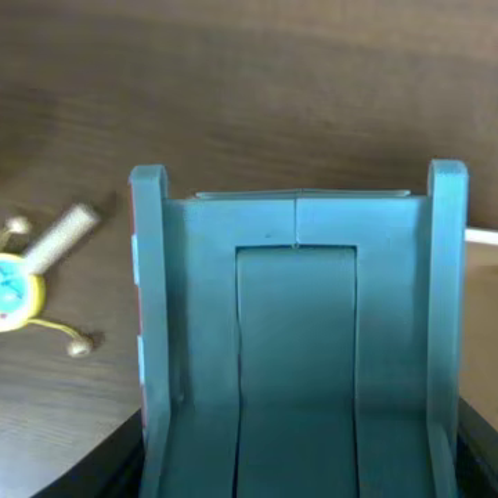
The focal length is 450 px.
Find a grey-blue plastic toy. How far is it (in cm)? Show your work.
Location: (300, 281)
Edge pixels: (141, 334), (459, 328)
Size in pixels = sqrt((459 - 141)**2 + (334 - 328)**2) = 318 px
Real size ~ 5.0 cm
Depth = focal length * real size / size in pixels = 450 * 5.0 / 318 = 7.1 cm
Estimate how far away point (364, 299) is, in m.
0.071
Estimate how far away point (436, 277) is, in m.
0.068
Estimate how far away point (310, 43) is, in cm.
30.9
